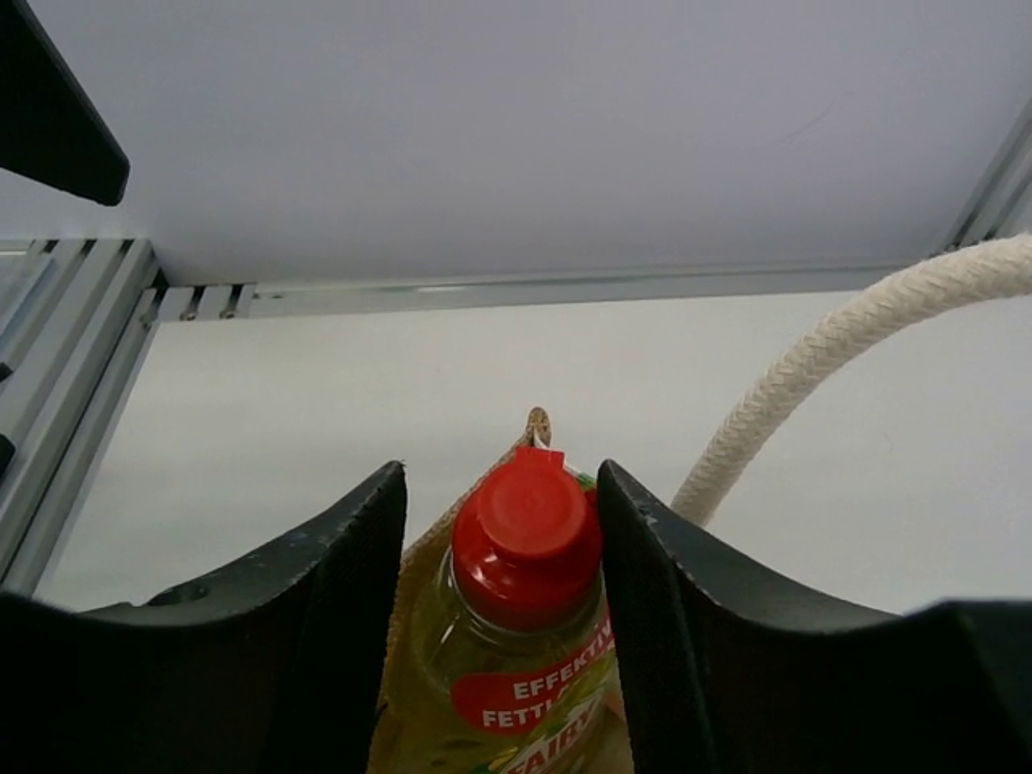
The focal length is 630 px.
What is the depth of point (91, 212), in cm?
49.7
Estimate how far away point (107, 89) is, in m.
0.434
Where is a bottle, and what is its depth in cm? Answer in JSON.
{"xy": [507, 665], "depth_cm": 12.8}
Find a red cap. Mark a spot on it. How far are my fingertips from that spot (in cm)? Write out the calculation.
Where the fingertips would meet: at (499, 478), depth ~ 14.9 cm
Red cap: at (524, 536), depth ~ 11.0 cm
Ahead = object depth - fingertip depth = 11.0 - 14.9 = -3.9 cm
Right of the fingertips ~ 0.5 cm
Down from the fingertips ~ 0.5 cm
Total distance = sqrt(ahead**2 + right**2 + down**2) = sqrt((-3.9)**2 + 0.5**2 + 0.5**2) = 4.0 cm
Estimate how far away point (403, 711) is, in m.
0.154
